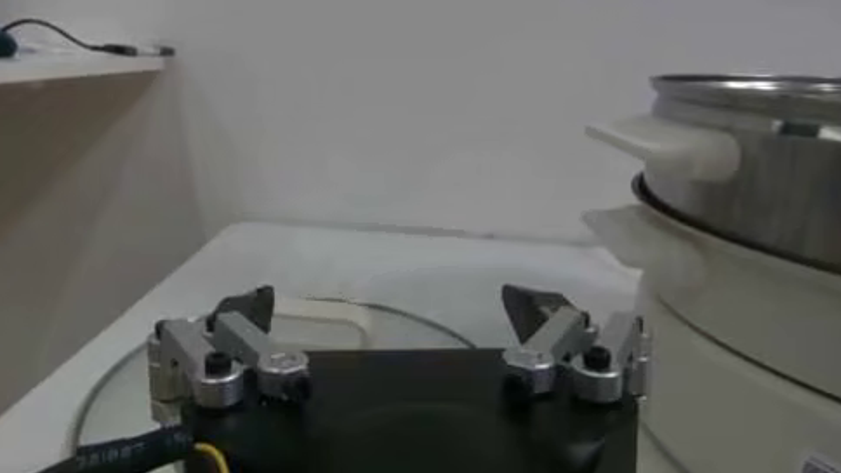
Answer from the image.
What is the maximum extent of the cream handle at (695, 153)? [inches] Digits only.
3.3

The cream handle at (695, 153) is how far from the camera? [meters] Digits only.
0.270

